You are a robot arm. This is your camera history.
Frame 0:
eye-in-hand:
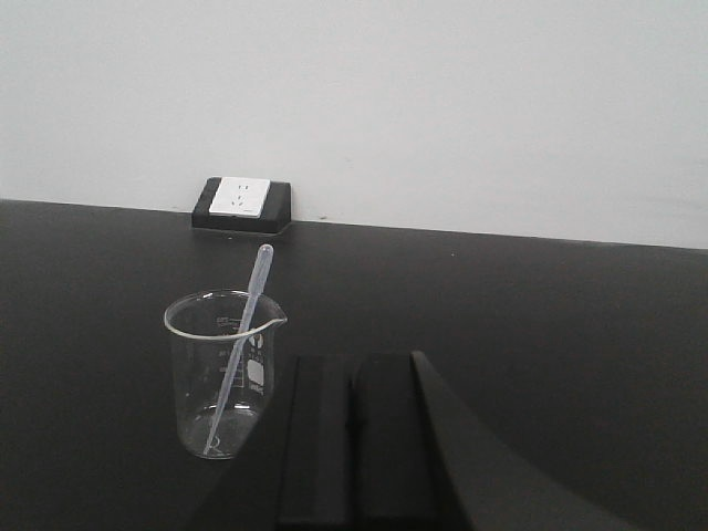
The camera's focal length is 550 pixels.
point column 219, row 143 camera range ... 933 mm
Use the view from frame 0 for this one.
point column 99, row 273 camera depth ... 676 mm
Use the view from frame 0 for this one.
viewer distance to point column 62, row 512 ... 314 mm
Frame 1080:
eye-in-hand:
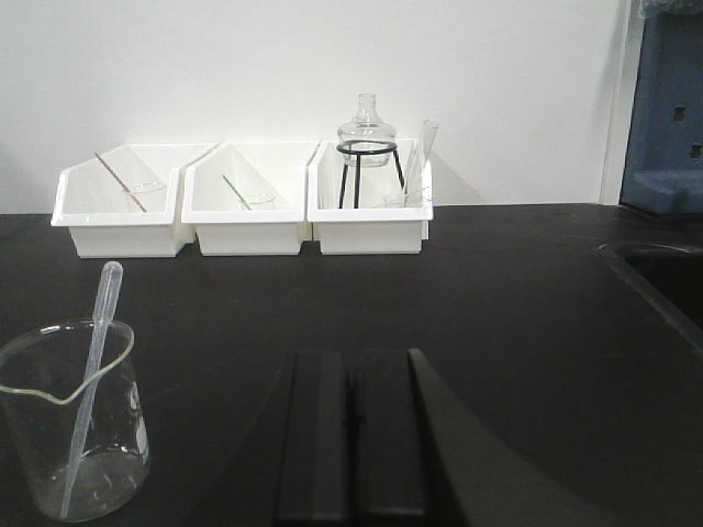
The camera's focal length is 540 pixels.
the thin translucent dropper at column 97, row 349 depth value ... 334 mm
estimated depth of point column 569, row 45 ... 788 mm
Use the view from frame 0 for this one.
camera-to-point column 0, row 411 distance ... 405 mm
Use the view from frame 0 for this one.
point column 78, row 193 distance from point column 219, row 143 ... 290 mm
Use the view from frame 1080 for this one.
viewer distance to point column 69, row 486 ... 307 mm
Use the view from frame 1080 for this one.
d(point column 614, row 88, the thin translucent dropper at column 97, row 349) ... 781 mm
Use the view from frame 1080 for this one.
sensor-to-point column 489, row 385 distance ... 425 mm
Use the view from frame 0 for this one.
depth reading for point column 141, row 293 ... 620 mm
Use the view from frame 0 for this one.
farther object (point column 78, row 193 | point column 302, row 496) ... point column 78, row 193
